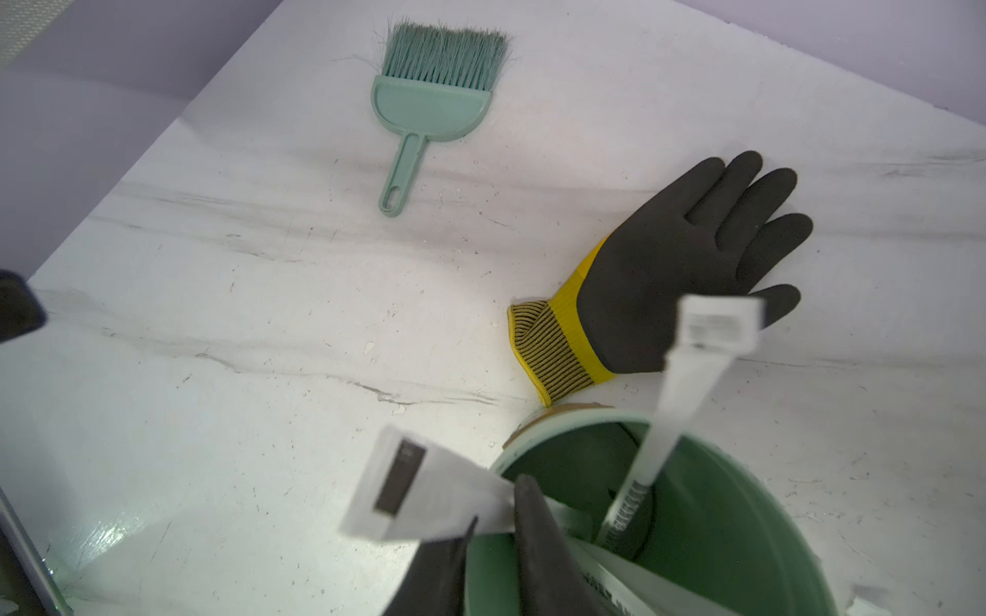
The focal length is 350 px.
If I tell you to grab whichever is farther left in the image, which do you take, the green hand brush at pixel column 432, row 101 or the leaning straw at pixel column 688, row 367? The green hand brush
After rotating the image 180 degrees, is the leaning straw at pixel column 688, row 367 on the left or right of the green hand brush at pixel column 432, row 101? Left
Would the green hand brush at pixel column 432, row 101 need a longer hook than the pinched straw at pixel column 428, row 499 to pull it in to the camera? Yes
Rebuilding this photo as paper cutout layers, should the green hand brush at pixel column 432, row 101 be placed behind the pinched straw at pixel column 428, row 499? Yes
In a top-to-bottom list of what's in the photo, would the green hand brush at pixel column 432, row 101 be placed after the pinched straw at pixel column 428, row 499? No
